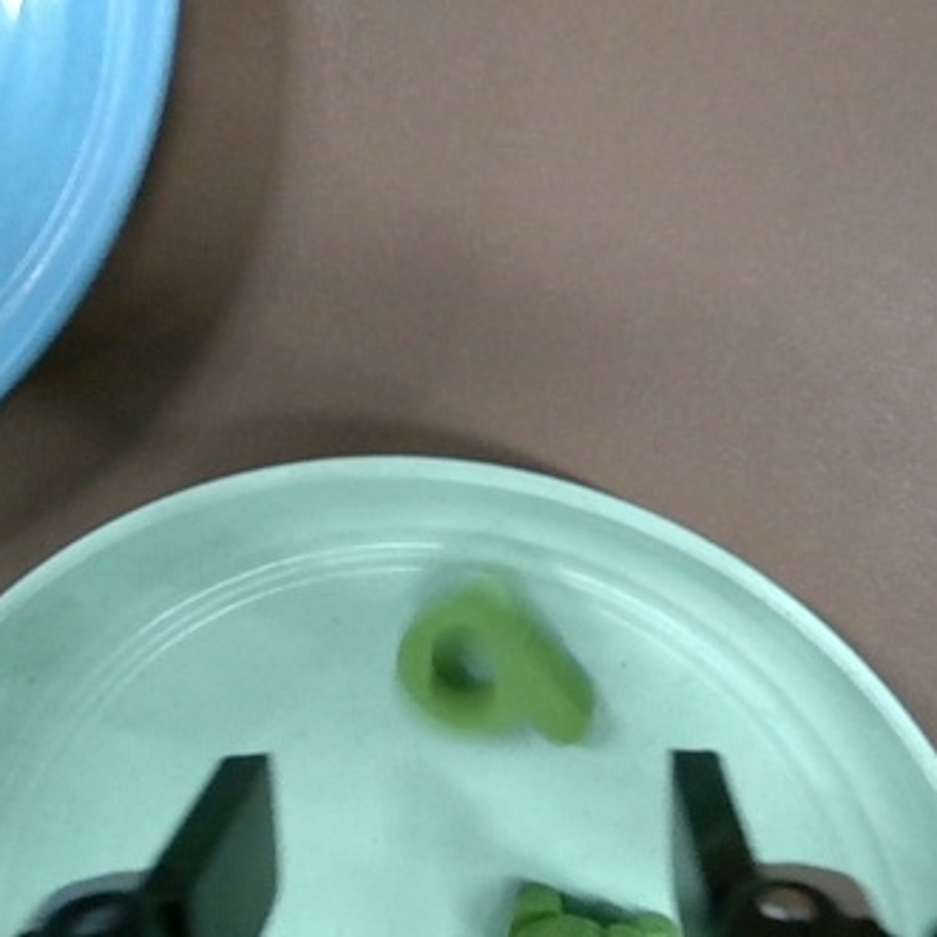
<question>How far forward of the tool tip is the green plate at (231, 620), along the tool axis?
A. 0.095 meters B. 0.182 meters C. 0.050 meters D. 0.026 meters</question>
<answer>D</answer>
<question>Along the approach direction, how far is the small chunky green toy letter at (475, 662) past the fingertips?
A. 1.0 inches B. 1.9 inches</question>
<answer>A</answer>
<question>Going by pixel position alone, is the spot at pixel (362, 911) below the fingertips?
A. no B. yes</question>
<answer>B</answer>
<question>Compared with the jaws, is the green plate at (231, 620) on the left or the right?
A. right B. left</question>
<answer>B</answer>
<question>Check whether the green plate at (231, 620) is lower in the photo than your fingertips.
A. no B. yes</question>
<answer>A</answer>
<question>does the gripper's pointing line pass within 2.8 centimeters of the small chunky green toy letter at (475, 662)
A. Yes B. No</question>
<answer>A</answer>
